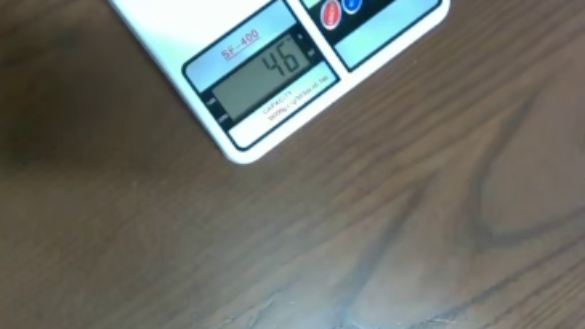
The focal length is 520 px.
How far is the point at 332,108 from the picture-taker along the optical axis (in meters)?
0.303

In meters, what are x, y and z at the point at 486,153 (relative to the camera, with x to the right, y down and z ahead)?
(0.108, -0.005, 0.316)

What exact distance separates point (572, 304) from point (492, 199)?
7.5cm

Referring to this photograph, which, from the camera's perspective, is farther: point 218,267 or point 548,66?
point 548,66

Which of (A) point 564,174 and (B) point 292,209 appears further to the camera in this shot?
(A) point 564,174

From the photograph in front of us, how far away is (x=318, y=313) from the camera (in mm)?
285

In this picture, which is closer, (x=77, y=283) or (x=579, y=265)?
(x=77, y=283)

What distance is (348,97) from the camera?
306mm

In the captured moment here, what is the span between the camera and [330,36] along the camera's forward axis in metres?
0.290

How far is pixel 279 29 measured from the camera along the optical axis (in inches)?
11.13

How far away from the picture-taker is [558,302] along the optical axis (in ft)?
1.023

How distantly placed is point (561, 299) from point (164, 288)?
0.225 meters

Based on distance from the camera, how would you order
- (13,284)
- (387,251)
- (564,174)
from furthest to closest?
1. (564,174)
2. (387,251)
3. (13,284)

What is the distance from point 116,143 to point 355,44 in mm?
139

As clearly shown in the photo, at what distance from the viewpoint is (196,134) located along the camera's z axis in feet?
0.942

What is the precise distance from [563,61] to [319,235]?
17.5 centimetres

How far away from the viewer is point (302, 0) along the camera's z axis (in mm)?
287

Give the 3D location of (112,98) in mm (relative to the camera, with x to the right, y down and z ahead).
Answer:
(-99, -36, 281)

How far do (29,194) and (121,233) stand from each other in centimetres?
5.4

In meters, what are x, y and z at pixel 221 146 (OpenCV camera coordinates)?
(-0.038, -0.009, 0.272)

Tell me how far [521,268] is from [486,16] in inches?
5.74

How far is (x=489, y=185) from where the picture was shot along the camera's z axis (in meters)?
0.314

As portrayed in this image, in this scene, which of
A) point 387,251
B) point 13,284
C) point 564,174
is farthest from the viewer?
point 564,174
